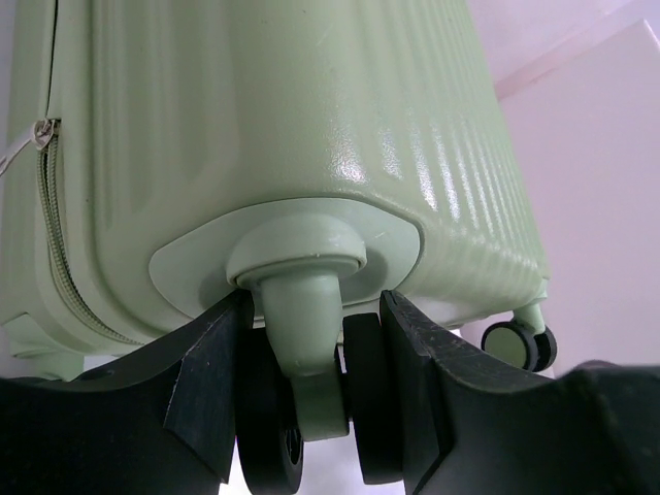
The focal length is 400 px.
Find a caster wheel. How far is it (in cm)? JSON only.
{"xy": [270, 443], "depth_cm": 11.7}
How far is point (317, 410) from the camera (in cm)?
12.7
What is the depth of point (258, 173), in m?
0.127
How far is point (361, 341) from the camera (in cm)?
12.9
